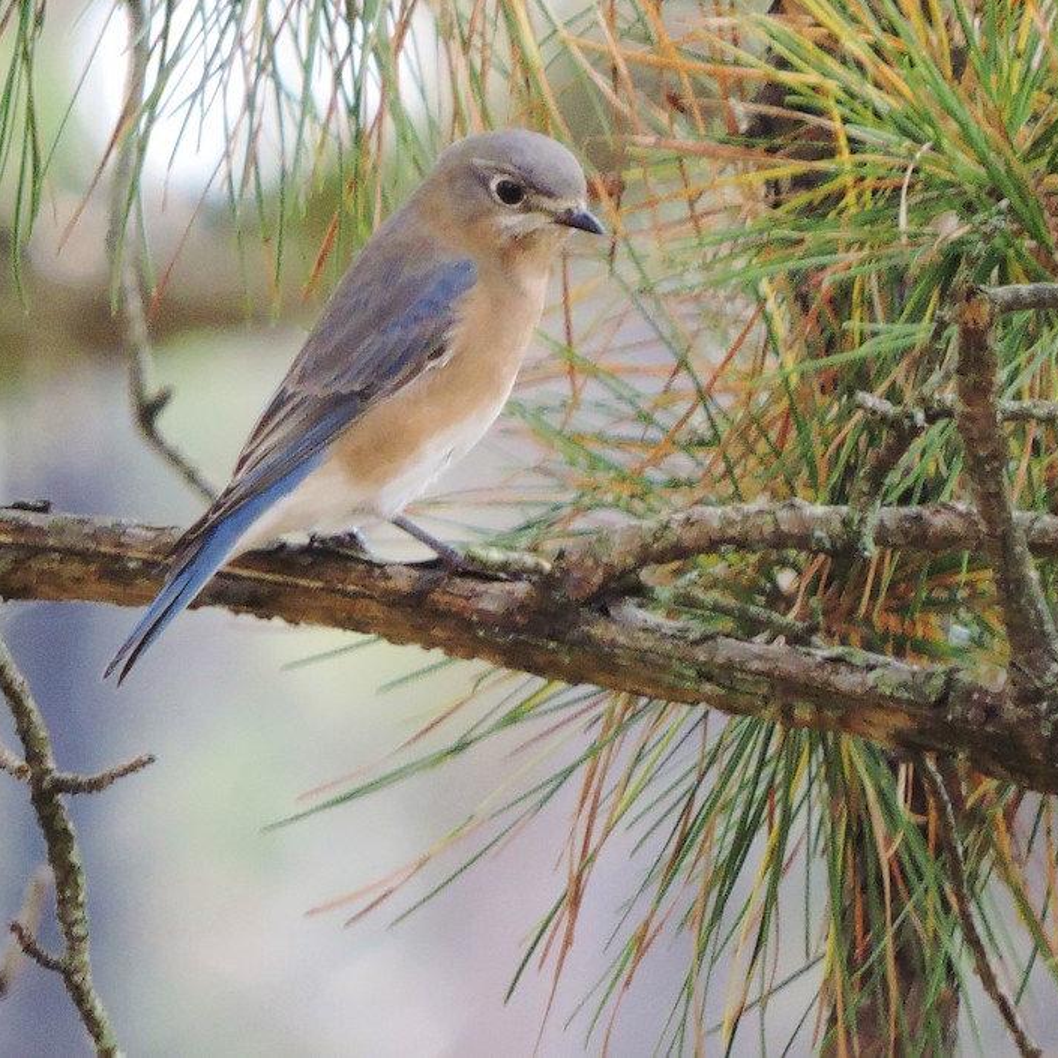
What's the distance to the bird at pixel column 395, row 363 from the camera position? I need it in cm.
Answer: 61.8 centimeters
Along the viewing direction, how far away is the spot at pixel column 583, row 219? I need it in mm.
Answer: 604 millimeters
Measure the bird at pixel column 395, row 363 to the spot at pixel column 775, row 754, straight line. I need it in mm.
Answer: 146 millimeters
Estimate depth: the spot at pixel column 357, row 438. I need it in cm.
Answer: 60.7 centimeters
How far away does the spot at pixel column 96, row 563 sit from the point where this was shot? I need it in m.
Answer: 0.531 meters
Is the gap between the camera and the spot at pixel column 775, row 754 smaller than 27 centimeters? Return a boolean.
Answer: false
